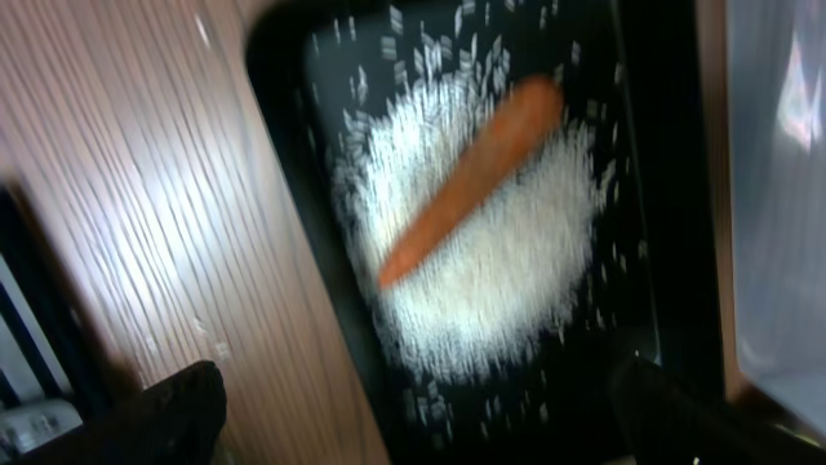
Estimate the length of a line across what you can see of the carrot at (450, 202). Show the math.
Actual size ≈ 12.7 cm
Endpoints: (380, 282), (555, 85)
Size in pixels = sqrt((555 - 380)^2 + (282 - 85)^2) = 264 px
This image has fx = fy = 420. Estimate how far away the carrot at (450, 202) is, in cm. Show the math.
Depth = focal length * actual size / size in pixels = 420 * 12.7 / 264 = 20.2 cm
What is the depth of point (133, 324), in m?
0.23
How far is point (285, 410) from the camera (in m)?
0.25
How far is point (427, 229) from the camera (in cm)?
20.7
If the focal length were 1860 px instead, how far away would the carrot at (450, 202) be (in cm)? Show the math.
Depth = focal length * actual size / size in pixels = 1860 * 12.7 / 264 = 89.5 cm
